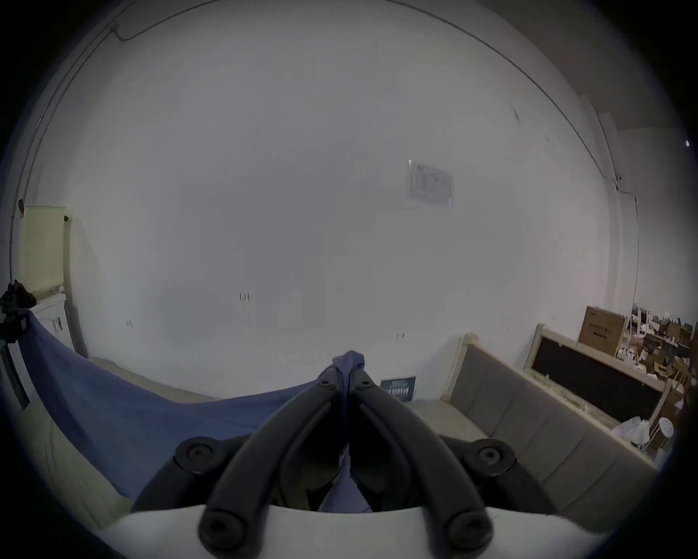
What is the depth value of the point at x=168, y=291? Use a full sentence.
The depth of the point at x=168, y=291 is 60.7 centimeters.

How far back from the point at x=392, y=147 is the point at x=517, y=201 along the optical axis? Use a full sentence.
Relative to the point at x=392, y=147, the point at x=517, y=201 is further back by 15.3 centimeters.

For the point at x=520, y=234 and the point at x=331, y=280, which is farther from the camera? Use a full sentence.
Comparing the point at x=520, y=234 with the point at x=331, y=280, the object at greater depth is the point at x=520, y=234.

